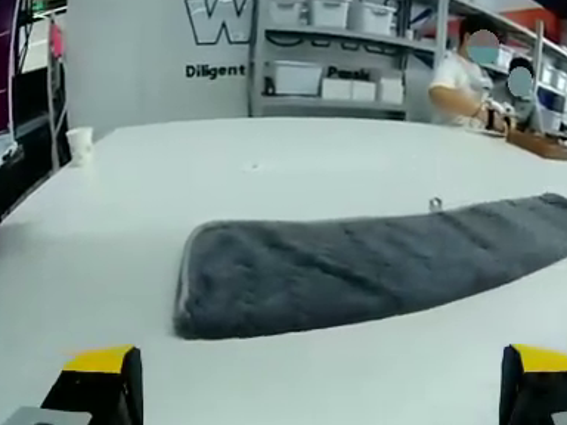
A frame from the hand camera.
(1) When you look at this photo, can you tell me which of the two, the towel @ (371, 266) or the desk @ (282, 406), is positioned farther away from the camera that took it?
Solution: The towel
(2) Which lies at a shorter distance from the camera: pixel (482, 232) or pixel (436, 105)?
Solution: Pixel (482, 232)
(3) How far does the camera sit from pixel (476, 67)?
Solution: 1363 millimeters
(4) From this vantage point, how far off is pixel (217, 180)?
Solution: 545 millimeters
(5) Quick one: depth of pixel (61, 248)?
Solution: 334 millimeters
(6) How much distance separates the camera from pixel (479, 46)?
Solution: 1273 millimeters
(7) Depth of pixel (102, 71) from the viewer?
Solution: 2170 millimeters
